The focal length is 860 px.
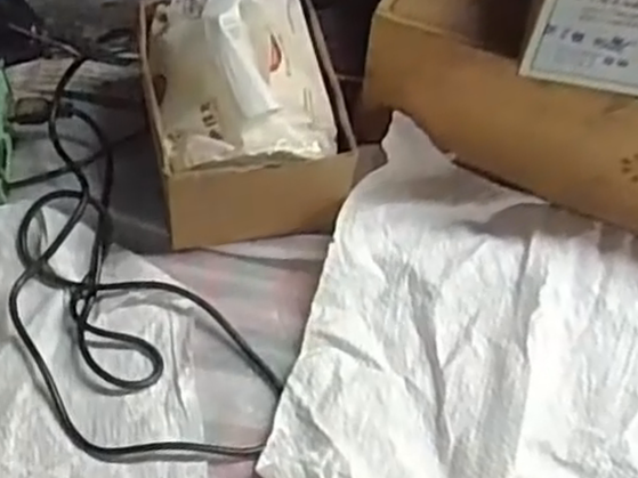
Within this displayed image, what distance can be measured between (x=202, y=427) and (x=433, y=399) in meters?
0.129

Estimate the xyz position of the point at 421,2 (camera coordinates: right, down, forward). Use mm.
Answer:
(57, -135, 521)

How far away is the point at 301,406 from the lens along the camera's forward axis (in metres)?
0.473

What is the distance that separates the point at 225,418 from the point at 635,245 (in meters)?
0.270

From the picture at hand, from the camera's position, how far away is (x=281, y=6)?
21.64 inches

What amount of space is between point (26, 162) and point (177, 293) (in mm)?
147

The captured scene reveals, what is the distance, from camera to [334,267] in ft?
1.668

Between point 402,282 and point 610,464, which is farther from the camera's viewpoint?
point 402,282

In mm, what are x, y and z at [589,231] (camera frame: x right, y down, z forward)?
(163, -4, 550)

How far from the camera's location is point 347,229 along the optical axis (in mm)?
513

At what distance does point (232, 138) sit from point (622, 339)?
0.811ft

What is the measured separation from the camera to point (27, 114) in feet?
1.857

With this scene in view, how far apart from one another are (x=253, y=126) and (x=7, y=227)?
171 mm

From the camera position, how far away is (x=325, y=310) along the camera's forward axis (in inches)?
19.83

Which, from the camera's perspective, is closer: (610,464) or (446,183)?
(610,464)

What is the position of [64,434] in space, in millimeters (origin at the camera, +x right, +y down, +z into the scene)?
(-142, 108, 459)

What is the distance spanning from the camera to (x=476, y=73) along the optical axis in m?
0.509

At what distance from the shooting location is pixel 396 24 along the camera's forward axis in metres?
0.514

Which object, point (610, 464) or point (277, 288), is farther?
point (277, 288)

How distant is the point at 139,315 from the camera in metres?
0.505

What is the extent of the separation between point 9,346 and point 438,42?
300 millimetres
